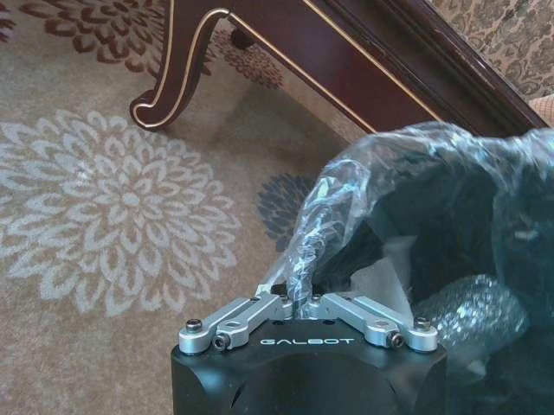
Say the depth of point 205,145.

The distance between the lens and point 205,145 is 83.3cm.

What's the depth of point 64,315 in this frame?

From the lens, point 64,315 is about 45.8cm away.

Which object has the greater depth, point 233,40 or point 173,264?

Between point 233,40 and point 173,264, the greater distance from the camera belongs to point 233,40.

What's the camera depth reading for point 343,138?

Point 343,138 lies at roughly 134.9cm from the camera.

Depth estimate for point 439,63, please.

From the lens, point 439,63 is about 53.9cm away.

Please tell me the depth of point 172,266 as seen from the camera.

Relative to the camera, point 172,266 sits at a depth of 59.5cm.

